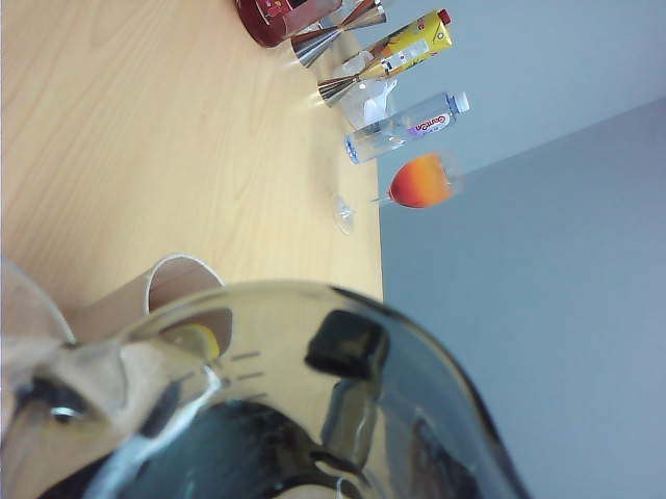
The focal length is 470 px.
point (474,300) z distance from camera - 1.9 meters
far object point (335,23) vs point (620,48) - point (620,48)
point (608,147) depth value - 2.0 meters
